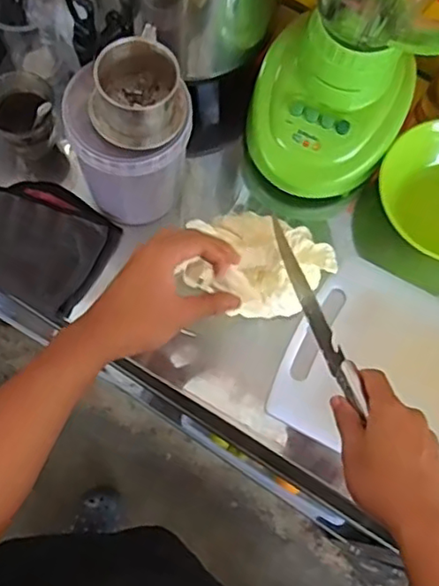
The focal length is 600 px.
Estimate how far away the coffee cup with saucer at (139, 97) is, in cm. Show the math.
Opposite edges: (147, 28), (147, 151)
True size ~ 11.4 cm
Apparent size = 151 - 28 = 123 px
Depth = focal length * true size / apparent size = 600 * 11.4 / 123 = 55.6 cm
